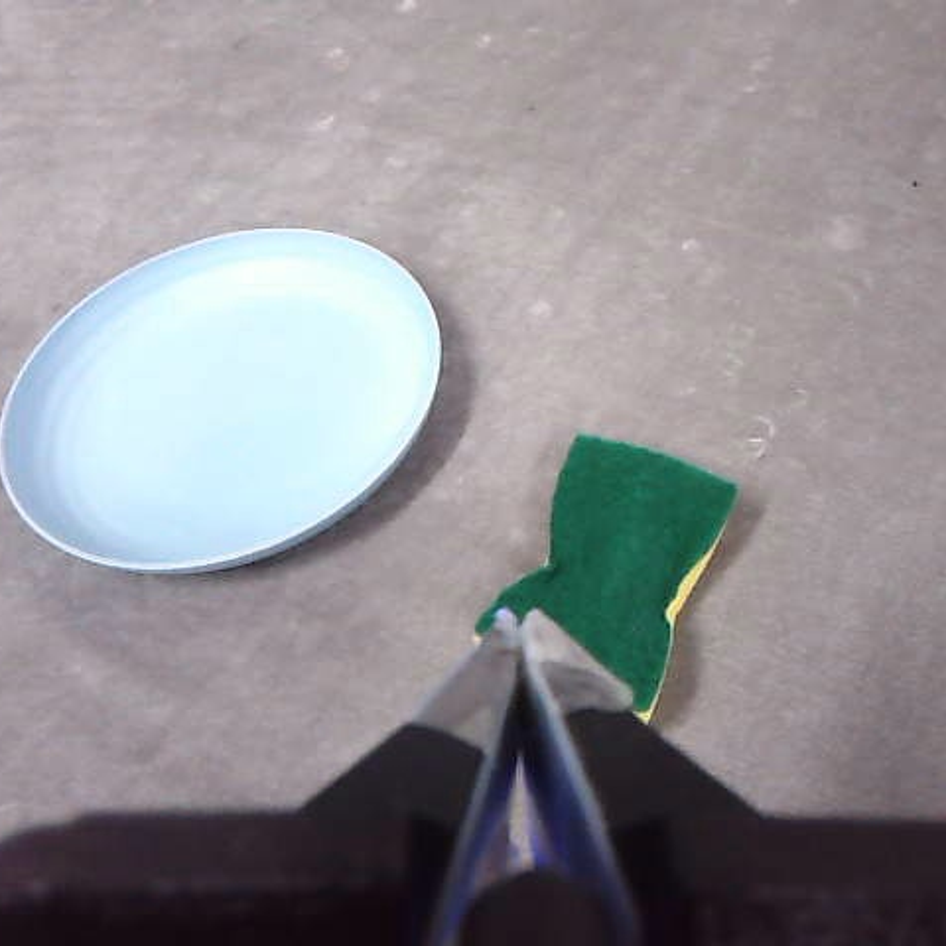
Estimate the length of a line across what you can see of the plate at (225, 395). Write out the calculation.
Actual span ≈ 19.8 cm
Edge pixels: (0, 476), (439, 330)
Span in the image = √((439 - 0)² + (476 - 330)²) = 463 px
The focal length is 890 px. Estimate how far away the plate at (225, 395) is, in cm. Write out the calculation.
Distance from the camera = focal length · actual span / span in the image = 890 · 19.8 / 463 = 38.1 cm
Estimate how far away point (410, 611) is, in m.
0.35
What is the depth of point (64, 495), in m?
0.39
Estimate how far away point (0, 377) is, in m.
0.45
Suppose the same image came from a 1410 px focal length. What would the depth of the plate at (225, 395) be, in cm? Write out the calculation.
Distance from the camera = focal length · actual span / span in the image = 1410 · 19.8 / 463 = 60.3 cm
